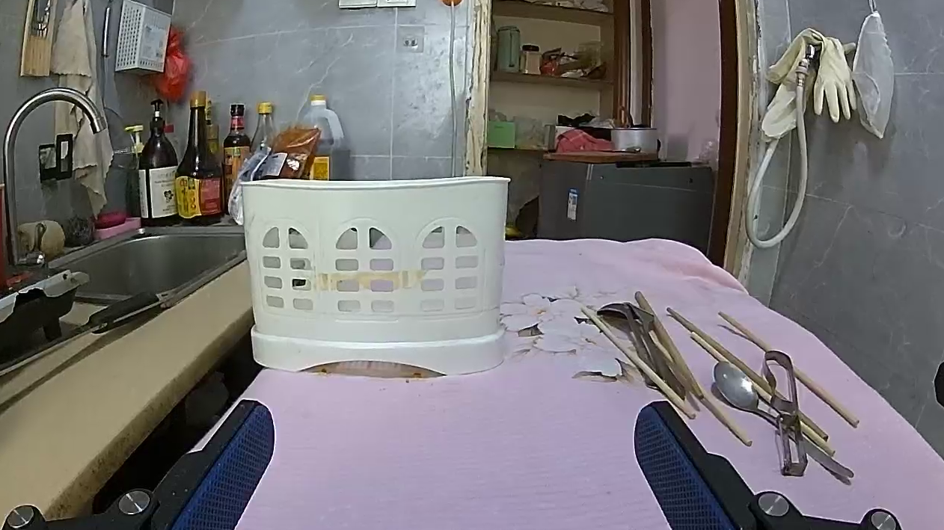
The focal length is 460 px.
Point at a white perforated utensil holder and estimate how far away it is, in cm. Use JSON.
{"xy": [377, 274], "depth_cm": 28.6}
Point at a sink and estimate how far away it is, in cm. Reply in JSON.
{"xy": [149, 263], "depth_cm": 72.7}
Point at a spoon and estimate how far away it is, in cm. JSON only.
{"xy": [736, 390], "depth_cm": 25.9}
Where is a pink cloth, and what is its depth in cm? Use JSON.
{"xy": [448, 521], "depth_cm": 17.1}
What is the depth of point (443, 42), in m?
0.91
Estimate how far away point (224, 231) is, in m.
0.75
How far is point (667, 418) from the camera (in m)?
0.10
